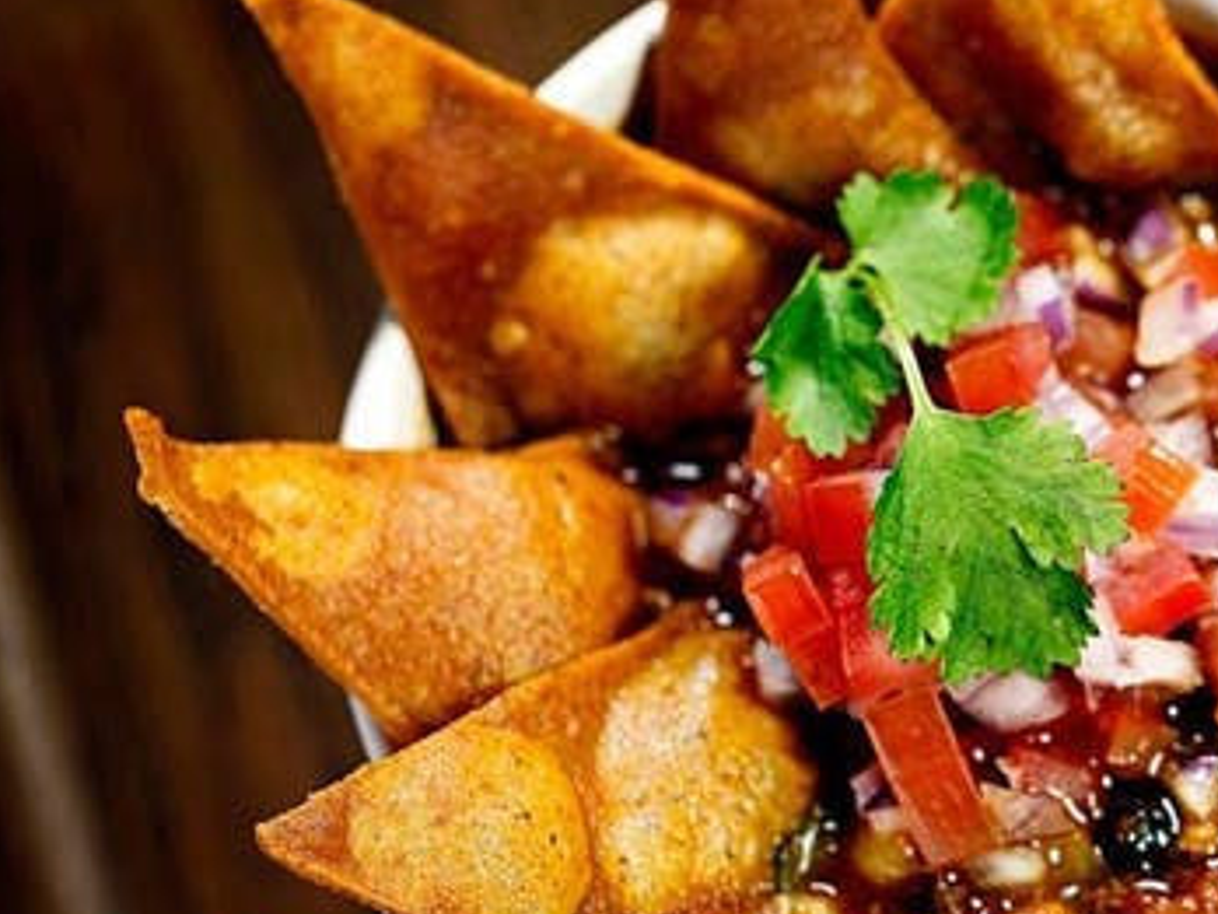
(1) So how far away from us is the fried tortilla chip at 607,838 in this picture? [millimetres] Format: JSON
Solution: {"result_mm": 391}
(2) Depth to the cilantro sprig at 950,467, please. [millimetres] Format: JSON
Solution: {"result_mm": 389}
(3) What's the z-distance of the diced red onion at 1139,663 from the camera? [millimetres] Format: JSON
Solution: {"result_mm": 400}
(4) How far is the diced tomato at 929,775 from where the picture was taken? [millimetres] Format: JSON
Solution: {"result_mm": 397}
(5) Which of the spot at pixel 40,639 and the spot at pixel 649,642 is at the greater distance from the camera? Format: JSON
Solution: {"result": "spot at pixel 40,639"}
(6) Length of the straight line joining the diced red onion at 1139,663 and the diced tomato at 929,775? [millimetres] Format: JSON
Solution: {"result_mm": 23}
